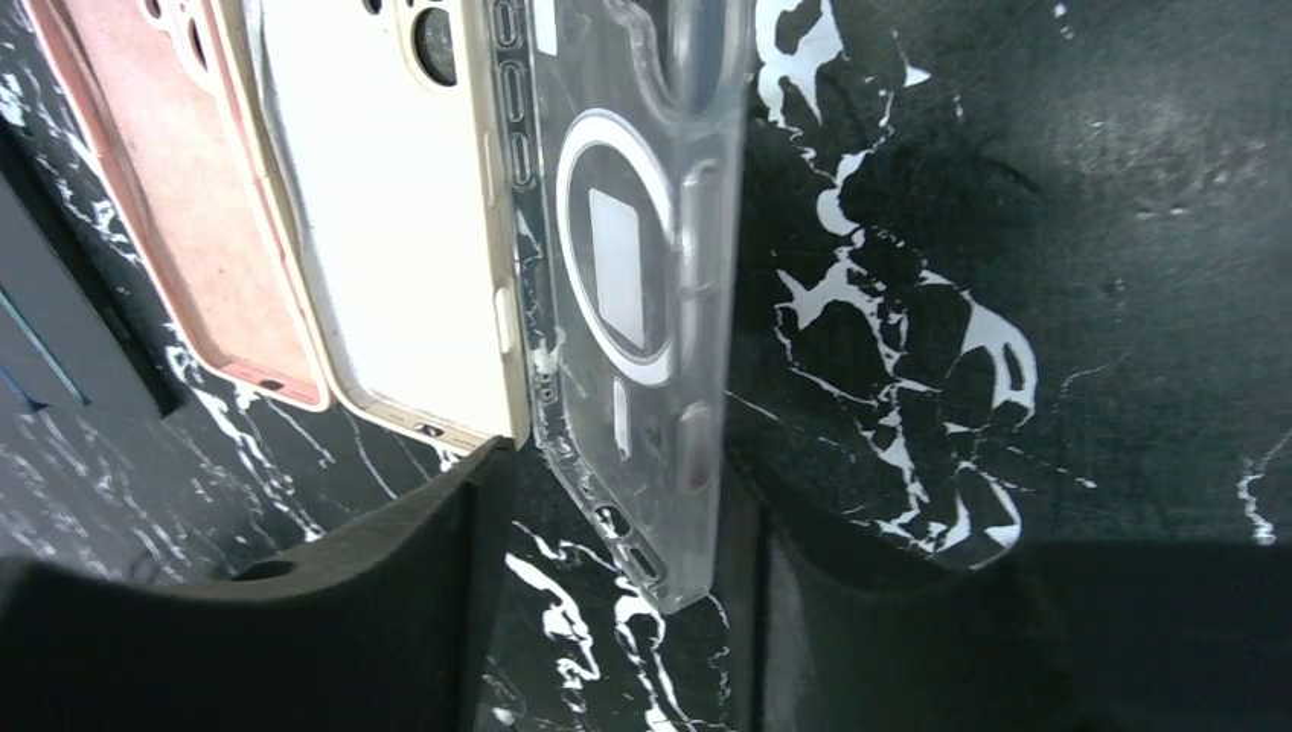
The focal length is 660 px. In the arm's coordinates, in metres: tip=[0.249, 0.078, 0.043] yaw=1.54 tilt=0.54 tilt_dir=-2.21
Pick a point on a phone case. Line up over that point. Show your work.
Phone case: pixel (145, 83)
Where the gripper would land: (630, 428)
Error right in the picture ≈ -0.167 m
Error up in the picture ≈ 0.062 m
Picture right, in the arm's axes = (cos(yaw), sin(yaw)) = (cos(1.54), sin(1.54)) = (0.031, 1.000)
Picture up, in the arm's axes = (-sin(yaw), cos(yaw)) = (-1.000, 0.031)
Move = error right × picture right + error up × picture up = -0.167 × (0.031, 1.000) + 0.062 × (-1.000, 0.031) = (-0.067, -0.165) m
Goal = tip + move = (0.249, 0.078) + (-0.067, -0.165) = (0.182, -0.087) m
Length of the move = √((-0.067)² + (-0.165)²) = 0.178 m
Lined up to begin with (within 0.02 m)? 0.178 ≥ 0.02, so no
